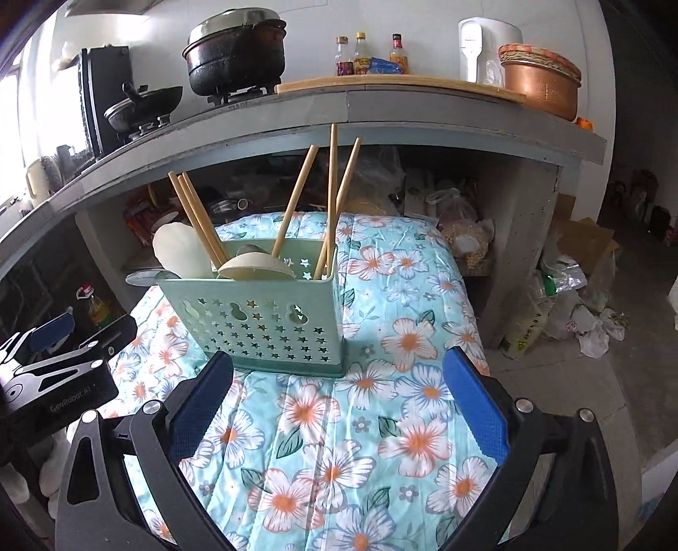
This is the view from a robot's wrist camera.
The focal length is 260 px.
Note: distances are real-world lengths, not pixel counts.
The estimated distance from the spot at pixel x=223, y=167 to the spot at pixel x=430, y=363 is 1021 mm.
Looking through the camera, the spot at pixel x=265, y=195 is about 821 mm away.
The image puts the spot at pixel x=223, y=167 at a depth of 916 mm.
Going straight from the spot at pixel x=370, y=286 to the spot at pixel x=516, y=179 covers 442 mm.
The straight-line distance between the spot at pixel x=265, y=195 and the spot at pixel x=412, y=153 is 543 mm.
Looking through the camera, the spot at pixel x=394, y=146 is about 555 mm away.
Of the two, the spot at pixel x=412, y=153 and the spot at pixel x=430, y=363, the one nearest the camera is the spot at pixel x=430, y=363.
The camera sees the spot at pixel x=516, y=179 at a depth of 454 mm.
